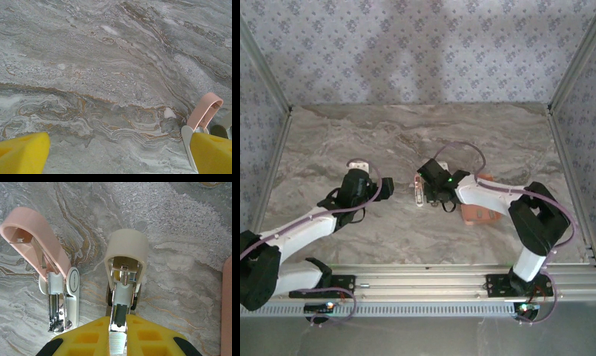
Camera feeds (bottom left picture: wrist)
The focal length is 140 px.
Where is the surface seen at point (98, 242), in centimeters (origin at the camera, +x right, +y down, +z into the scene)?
(-1.8, -2.7, 14.1)

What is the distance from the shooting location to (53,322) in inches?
4.99

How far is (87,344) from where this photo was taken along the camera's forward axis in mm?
59

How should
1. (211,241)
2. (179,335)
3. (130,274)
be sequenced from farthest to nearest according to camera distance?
1. (211,241)
2. (130,274)
3. (179,335)

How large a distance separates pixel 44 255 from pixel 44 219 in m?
0.028

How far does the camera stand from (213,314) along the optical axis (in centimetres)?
12.9

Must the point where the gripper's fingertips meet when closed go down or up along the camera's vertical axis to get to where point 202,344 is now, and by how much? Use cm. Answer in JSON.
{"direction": "down", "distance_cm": 3.5}

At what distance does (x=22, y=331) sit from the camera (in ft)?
0.479

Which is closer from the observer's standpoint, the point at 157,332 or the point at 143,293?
the point at 157,332

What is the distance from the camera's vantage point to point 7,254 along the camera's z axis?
0.491 feet

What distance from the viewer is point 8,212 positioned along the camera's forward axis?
151 millimetres

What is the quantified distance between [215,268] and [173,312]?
5.6 cm

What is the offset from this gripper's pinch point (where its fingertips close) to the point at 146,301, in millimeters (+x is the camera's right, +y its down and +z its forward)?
(28, -5, 42)

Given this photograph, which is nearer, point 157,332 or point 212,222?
point 157,332

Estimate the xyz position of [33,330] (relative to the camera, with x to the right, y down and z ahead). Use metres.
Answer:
(-0.086, 0.063, 0.145)

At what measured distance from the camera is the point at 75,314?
13.3 centimetres

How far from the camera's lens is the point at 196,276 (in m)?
0.131

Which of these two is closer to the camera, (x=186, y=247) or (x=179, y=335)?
(x=179, y=335)

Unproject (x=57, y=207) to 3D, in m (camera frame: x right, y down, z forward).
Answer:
(-0.061, -0.064, 0.146)

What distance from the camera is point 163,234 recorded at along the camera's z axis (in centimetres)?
13.5

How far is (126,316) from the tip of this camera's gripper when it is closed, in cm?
0.8

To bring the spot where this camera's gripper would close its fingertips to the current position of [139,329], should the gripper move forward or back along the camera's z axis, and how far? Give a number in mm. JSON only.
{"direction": "back", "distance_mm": 22}

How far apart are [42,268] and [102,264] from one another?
0.173 feet

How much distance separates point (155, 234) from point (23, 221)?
10.7 cm

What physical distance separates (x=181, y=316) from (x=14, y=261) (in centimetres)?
17.8

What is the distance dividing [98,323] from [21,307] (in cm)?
11.2

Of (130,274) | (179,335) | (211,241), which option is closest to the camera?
(179,335)
